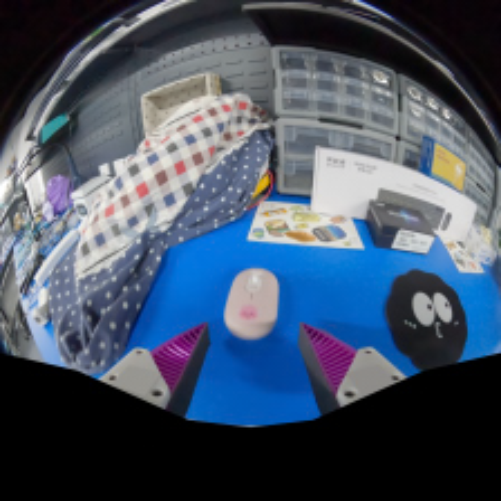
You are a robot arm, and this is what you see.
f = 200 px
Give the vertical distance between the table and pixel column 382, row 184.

9.4 cm.

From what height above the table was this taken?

21.1 cm.

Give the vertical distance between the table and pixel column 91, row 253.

6.0 cm.

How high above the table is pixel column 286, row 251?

0.0 cm.

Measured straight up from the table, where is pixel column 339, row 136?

17.1 cm.

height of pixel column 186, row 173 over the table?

12.1 cm.

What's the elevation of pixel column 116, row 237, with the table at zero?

6.1 cm.

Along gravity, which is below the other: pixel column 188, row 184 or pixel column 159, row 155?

Pixel column 188, row 184.

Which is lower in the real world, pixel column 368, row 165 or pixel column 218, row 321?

Pixel column 218, row 321.

